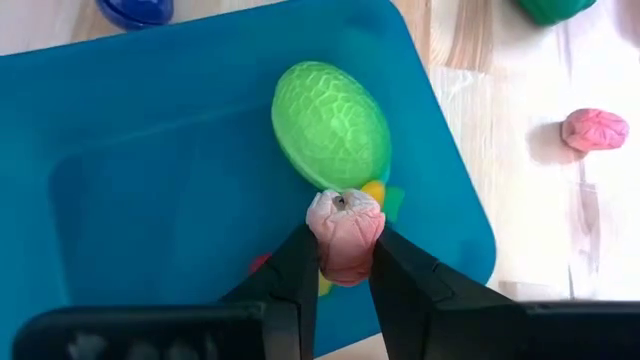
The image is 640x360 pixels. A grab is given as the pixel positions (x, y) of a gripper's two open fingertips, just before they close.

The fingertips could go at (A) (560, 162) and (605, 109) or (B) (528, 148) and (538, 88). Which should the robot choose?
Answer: A

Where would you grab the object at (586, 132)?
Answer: [[580, 167], [587, 106]]

